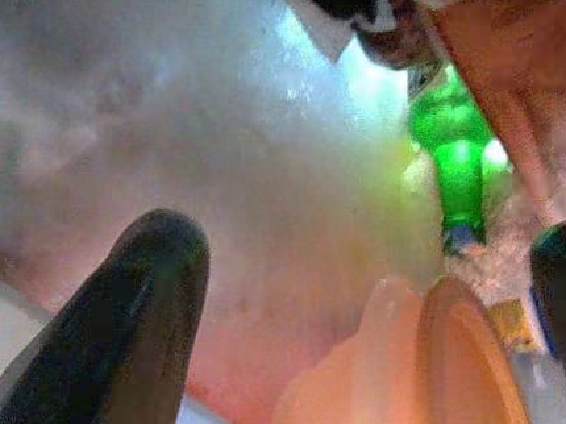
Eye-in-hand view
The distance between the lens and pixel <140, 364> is 6.8 cm.
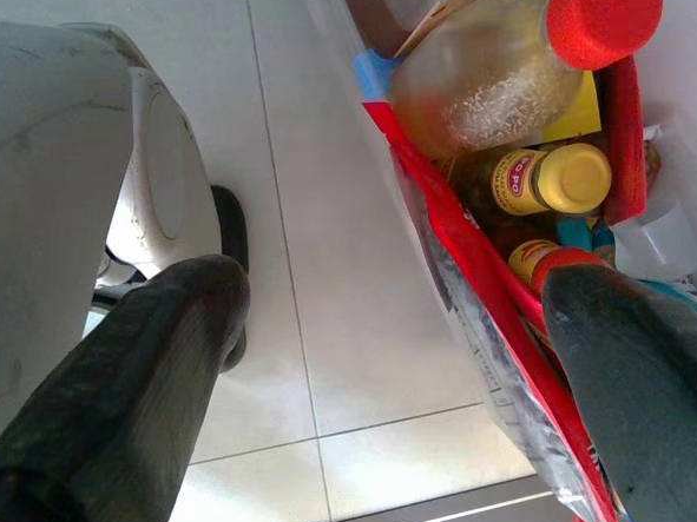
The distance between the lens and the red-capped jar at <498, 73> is 20.7 cm.
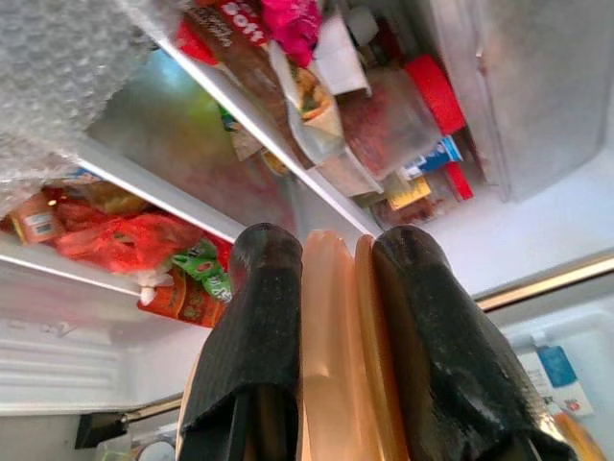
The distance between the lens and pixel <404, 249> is 8.4 cm.
